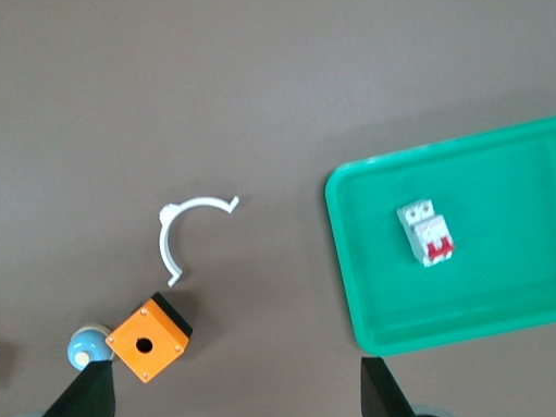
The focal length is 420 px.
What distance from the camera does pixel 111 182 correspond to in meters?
0.567

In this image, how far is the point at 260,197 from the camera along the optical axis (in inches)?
22.39

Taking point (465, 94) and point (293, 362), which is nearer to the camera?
point (465, 94)

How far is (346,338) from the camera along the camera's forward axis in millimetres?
595

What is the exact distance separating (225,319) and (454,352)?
32.5 centimetres

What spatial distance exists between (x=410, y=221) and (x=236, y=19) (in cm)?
33.9

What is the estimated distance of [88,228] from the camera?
1.887 ft

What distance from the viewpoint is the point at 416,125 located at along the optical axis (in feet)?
1.822

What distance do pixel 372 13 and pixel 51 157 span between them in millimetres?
464

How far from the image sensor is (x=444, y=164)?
55.9 cm

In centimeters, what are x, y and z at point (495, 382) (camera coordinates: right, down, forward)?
(30.9, 24.8, 60.1)

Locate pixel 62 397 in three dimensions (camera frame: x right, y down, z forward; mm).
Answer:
(-63, 55, 120)

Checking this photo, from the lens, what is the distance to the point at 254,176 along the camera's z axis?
56.5 centimetres

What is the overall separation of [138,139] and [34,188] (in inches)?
6.45

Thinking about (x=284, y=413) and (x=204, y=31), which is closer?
(x=204, y=31)

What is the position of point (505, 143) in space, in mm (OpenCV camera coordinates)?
(291, -84, 546)

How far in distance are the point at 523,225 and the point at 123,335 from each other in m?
0.546

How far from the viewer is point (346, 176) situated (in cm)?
54.4

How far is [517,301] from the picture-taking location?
0.583m

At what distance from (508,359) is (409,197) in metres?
0.274
